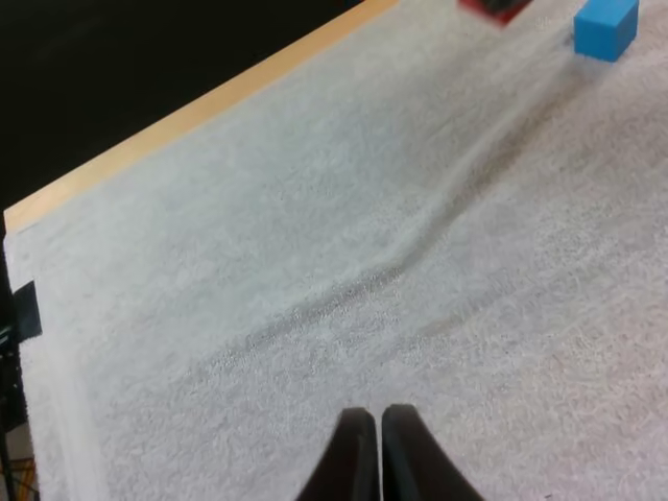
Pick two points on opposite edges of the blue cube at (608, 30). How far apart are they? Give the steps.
Real size ≈ 5.3 cm
Opposite edges: (575, 30), (637, 30)
Apparent size = 637 - 575 = 62 px
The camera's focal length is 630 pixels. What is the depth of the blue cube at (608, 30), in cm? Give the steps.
Depth = focal length · real size / apparent size = 630 · 5.3 / 62 = 53.9 cm
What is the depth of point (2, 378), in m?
0.601
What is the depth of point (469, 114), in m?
0.581
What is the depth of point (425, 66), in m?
0.635
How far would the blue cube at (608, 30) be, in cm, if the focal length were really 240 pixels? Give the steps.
Depth = focal length · real size / apparent size = 240 · 5.3 / 62 = 20.5 cm
